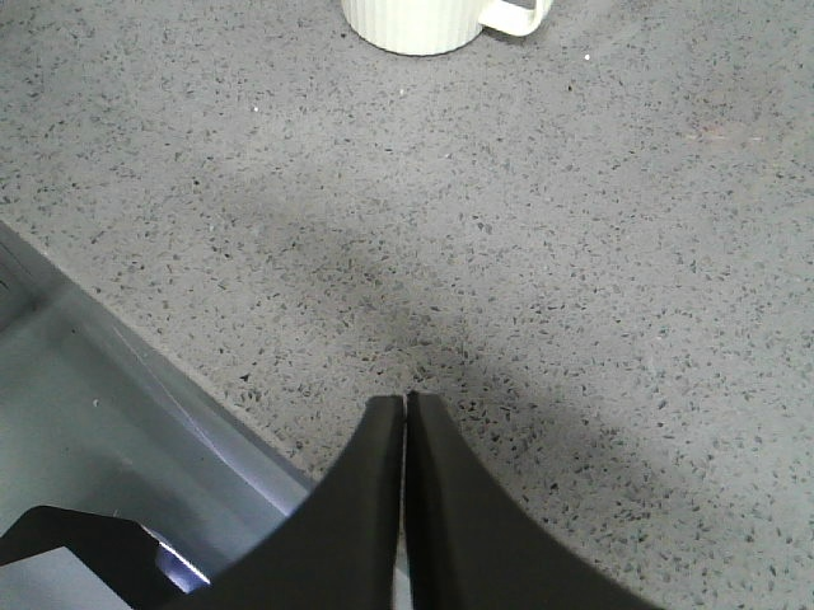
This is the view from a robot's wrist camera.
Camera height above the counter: 216 mm
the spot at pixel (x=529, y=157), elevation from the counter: 0 mm
